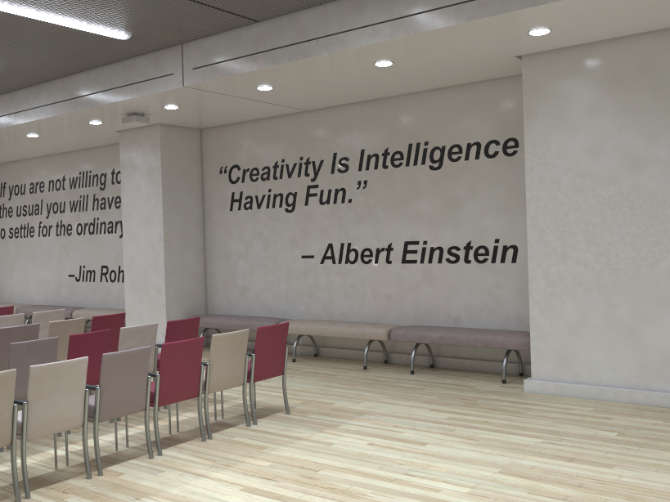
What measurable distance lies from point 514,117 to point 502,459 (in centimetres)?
450

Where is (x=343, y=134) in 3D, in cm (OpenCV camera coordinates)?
(12, -161, 1000)

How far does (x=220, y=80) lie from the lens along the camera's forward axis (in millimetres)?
8167

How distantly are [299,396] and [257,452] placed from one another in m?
2.03

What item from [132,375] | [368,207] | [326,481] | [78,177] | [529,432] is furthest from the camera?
[78,177]

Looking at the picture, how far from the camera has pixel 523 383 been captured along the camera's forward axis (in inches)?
300

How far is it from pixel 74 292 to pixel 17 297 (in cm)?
204

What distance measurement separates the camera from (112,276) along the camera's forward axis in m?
13.2

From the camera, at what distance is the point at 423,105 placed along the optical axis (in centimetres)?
926

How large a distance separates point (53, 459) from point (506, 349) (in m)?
5.24

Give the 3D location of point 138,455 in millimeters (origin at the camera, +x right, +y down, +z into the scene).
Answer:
(-1555, 1622, 5720)

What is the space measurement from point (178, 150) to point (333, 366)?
14.2 feet

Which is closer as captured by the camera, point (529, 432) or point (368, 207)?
point (529, 432)

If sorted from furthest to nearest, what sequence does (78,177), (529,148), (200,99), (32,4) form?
(78,177) → (200,99) → (529,148) → (32,4)

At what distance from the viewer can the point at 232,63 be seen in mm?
7940

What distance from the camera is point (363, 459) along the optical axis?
5491 millimetres

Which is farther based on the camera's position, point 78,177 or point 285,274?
point 78,177

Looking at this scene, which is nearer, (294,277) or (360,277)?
(360,277)

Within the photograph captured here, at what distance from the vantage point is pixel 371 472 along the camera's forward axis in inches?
204

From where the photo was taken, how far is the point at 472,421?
21.4 feet

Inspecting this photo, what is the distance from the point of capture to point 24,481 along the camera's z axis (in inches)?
189

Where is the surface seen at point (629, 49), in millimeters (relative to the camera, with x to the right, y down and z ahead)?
(2802, -1920, 6962)

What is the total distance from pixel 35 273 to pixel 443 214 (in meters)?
9.35
